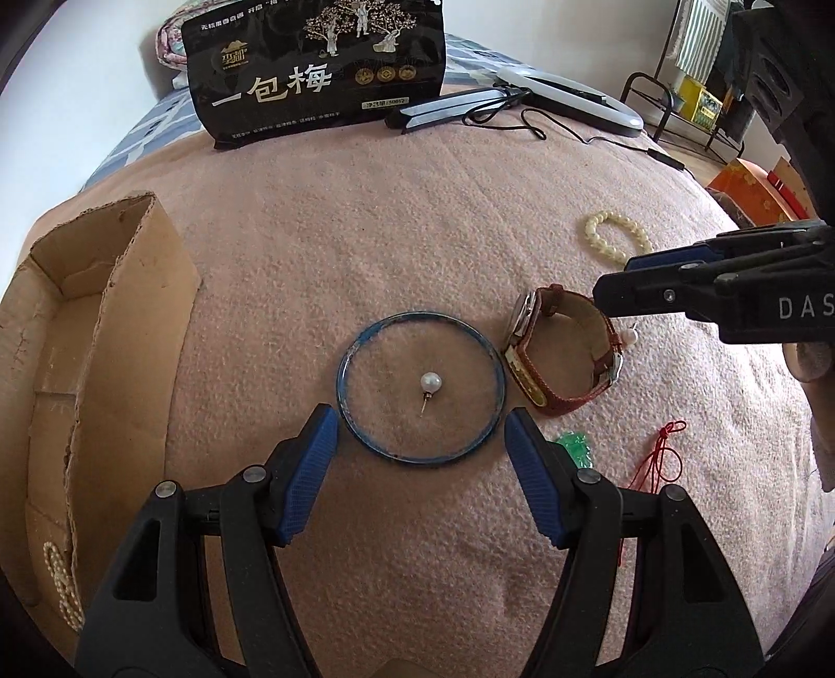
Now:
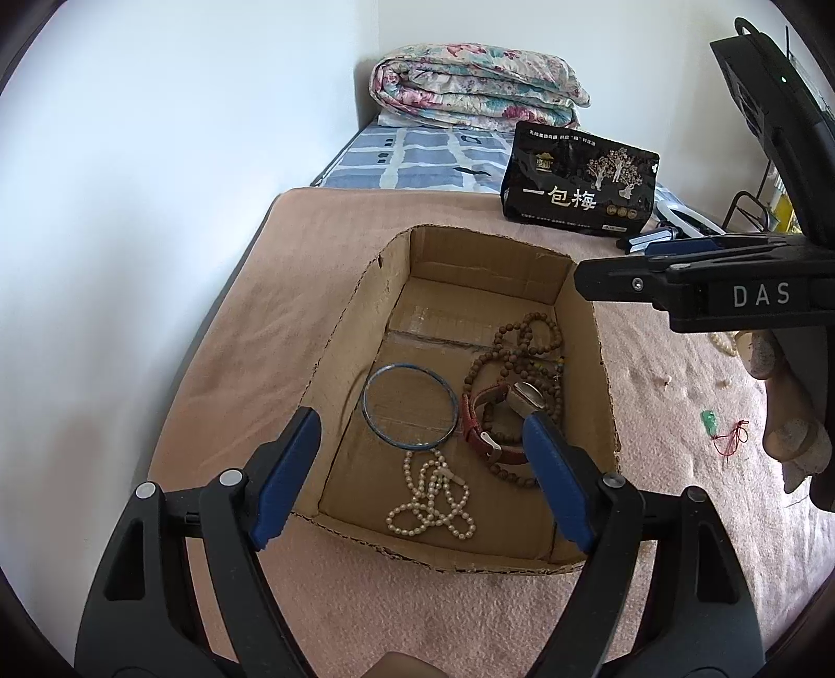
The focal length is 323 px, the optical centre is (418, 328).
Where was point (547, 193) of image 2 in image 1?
[246, 93]
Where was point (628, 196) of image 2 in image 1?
[391, 48]
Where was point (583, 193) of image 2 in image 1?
[306, 69]
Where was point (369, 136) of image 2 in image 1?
[159, 107]
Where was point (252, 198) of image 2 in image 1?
out of view
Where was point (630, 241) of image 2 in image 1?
[408, 112]
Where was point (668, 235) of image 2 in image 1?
[500, 97]
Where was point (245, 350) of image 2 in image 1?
out of view
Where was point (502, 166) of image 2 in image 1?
hidden
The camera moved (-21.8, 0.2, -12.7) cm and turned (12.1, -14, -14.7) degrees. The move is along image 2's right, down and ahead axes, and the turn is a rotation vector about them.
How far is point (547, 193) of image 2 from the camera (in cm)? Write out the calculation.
Same point in image 1: (246, 93)
Lens distortion: too large to triangulate
Estimated depth ≈ 38.9 cm
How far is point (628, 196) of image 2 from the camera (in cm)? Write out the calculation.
Same point in image 1: (391, 48)
Lens distortion: too large to triangulate
Estimated depth ≈ 37.1 cm
